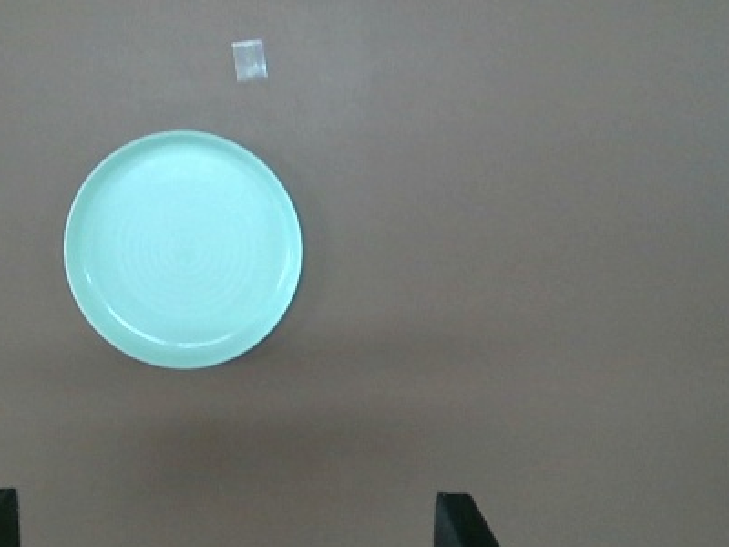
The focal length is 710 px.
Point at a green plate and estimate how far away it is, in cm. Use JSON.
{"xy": [183, 250], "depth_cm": 55.9}
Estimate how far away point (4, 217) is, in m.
0.559
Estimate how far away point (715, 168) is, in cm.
55.9
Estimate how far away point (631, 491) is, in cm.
58.0
